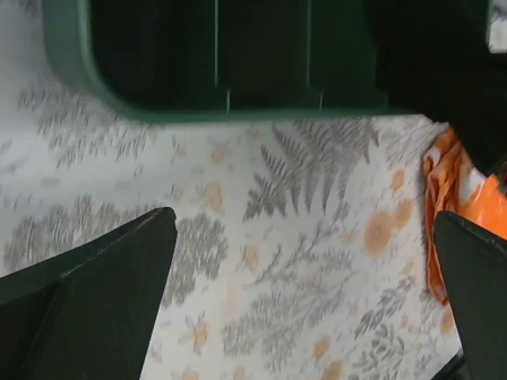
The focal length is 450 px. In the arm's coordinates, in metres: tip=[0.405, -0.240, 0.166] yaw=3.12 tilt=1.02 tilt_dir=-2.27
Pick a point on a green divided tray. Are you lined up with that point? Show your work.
Green divided tray: pixel (209, 3)
Where the gripper would land if it went straight down: (124, 170)
Gap right in the picture ≈ 0.015 m
Gap up in the picture ≈ 0.083 m
Picture right, in the arm's axes = (cos(yaw), sin(yaw)) = (cos(3.12), sin(3.12)) = (-1.000, 0.022)
Picture up, in the arm's axes = (-sin(yaw), cos(yaw)) = (-0.022, -1.000)
Move = gap right * picture right + gap up * picture up = 0.015 * (-1.000, 0.022) + 0.083 * (-0.022, -1.000) = (-0.017, -0.083) m
Target = tip + move = (0.405, -0.240) + (-0.017, -0.083) = (0.388, -0.323) m
Length of the move = sqrt((-0.017)^2 + (-0.083)^2) = 0.085 m
Lined up (within 0.02 m)? 0.085 >= 0.02, so no
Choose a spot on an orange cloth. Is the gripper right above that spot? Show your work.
Orange cloth: pixel (456, 189)
Where the gripper would land if it went straight down: (124, 170)
Gap right in the picture ≈ 0.323 m
Gap up in the picture ≈ -0.052 m
Picture right, in the arm's axes = (cos(yaw), sin(yaw)) = (cos(3.12), sin(3.12)) = (-1.000, 0.022)
Picture up, in the arm's axes = (-sin(yaw), cos(yaw)) = (-0.022, -1.000)
Move = gap right * picture right + gap up * picture up = 0.323 * (-1.000, 0.022) + (-0.052) * (-0.022, -1.000) = (-0.322, 0.059) m
Target = tip + move = (0.405, -0.240) + (-0.322, 0.059) = (0.083, -0.181) m
Length of the move = sqrt((-0.322)^2 + 0.059^2) = 0.327 m
Lined up (within 0.02 m)? 0.327 >= 0.02, so no
